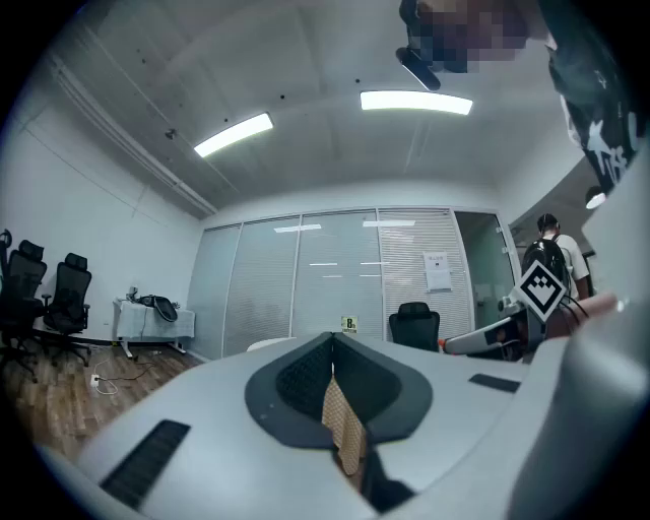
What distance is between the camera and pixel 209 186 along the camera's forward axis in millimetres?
2609

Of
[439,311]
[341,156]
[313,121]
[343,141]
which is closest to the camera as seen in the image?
[439,311]

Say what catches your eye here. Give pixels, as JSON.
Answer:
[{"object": "glass partition", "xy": [335, 274]}]

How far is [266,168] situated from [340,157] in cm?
146.6

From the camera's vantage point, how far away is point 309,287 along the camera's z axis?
1872mm

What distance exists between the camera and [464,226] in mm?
1769

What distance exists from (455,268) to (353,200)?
5.453 feet

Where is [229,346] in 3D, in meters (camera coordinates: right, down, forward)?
(-1.415, 1.259, 1.795)

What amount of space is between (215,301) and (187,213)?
1.90 metres

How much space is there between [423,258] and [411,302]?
559mm

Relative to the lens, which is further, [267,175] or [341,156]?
[267,175]

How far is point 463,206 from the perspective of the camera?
5.971ft

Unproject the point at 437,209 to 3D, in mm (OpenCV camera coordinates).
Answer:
(1564, -708, 1873)

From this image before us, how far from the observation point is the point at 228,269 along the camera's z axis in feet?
7.19

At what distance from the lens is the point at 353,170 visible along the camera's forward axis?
2.34 m

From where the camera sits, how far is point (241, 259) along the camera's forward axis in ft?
7.24

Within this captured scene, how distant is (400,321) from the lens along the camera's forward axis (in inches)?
57.44

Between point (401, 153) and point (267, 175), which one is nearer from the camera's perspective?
point (401, 153)
